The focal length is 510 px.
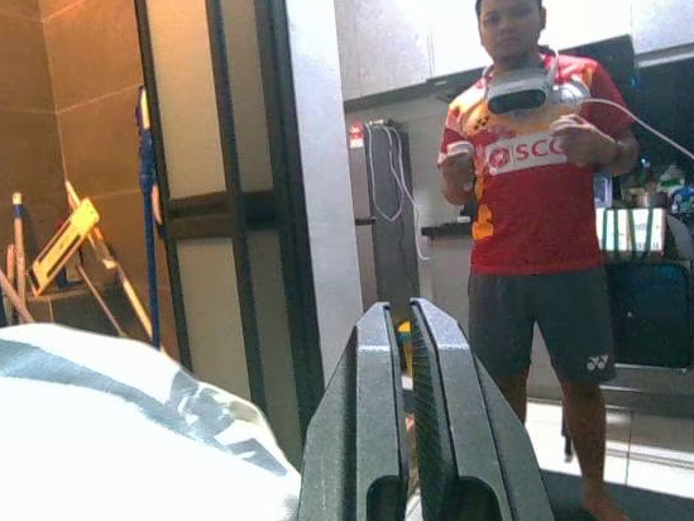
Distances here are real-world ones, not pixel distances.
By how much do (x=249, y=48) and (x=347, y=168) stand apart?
13.82 inches

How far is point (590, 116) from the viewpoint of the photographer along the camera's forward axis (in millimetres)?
1168

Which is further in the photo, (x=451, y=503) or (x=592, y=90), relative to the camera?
(x=592, y=90)

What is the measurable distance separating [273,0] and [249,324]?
1.984 ft

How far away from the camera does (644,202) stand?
163.3 centimetres

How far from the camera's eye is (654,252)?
57.90 inches

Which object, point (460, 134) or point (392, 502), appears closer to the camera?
point (392, 502)

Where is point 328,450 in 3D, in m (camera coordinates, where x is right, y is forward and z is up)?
(-0.003, 0.072, -0.027)

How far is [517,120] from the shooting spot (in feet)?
3.907

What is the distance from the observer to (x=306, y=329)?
1.056 metres

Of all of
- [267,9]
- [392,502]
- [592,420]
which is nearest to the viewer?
[392,502]

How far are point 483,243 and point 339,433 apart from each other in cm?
125.9

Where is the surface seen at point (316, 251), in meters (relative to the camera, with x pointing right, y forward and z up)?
(-0.063, 1.094, 0.021)

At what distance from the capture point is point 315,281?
108.4 cm

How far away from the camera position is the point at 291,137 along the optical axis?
3.279ft

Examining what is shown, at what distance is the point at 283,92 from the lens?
38.29 inches

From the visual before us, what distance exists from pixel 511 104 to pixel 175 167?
2.548 feet

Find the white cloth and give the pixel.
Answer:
(95,469)
